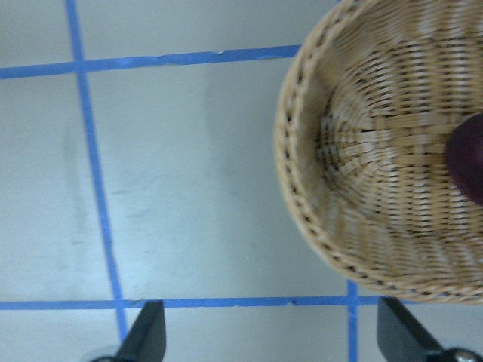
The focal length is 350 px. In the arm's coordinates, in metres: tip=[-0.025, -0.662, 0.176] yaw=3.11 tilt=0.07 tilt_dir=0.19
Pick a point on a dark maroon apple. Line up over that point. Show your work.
Dark maroon apple: at (463, 152)
Spot straight below the gripper: (269, 218)
Error right in the image ≈ 0.152 m
Error up in the image ≈ 0.062 m
Image right, in the arm's axes = (cos(yaw), sin(yaw)) = (cos(3.11), sin(3.11)) = (-1.000, 0.032)
Image up, in the arm's axes = (-sin(yaw), cos(yaw)) = (-0.032, -1.000)
Move = error right * image right + error up * image up = 0.152 * (-1.000, 0.032) + 0.062 * (-0.032, -1.000) = (-0.154, -0.057) m
Target = tip + move = (-0.025, -0.662) + (-0.154, -0.057) = (-0.179, -0.719) m
Distance to move = sqrt((-0.154)^2 + (-0.057)^2) = 0.164 m
Lined up already (within 0.02 m)? 0.164 >= 0.02, so no
